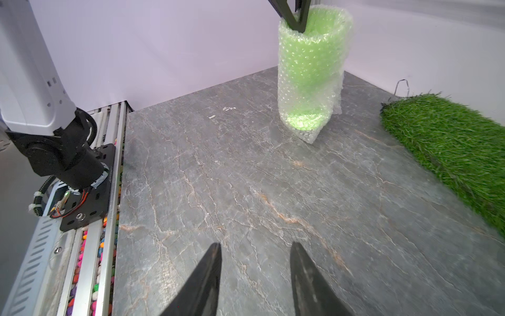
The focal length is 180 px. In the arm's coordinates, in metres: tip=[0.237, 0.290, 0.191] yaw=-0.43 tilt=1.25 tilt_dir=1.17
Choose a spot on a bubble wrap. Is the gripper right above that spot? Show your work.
Bubble wrap: at (313, 53)
Spot straight below the gripper: (266, 305)
Offset right in the image ~ 0.070 m
Offset up in the image ~ 0.191 m
Image right, in the arm's axes = (cos(yaw), sin(yaw)) = (cos(-0.43), sin(-0.43)) = (0.909, -0.417)
Image up, in the arm's axes = (-sin(yaw), cos(yaw)) = (0.417, 0.909)
Move = offset right * image right + offset up * image up = 0.070 * (0.909, -0.417) + 0.191 * (0.417, 0.909) = (0.143, 0.144) m
New position = tip + move = (0.237, 0.290) + (0.143, 0.144) = (0.380, 0.434) m
Length of the move = sqrt(0.143**2 + 0.144**2) = 0.203 m
Lined up (within 0.02 m)? 0.203 >= 0.02, so no
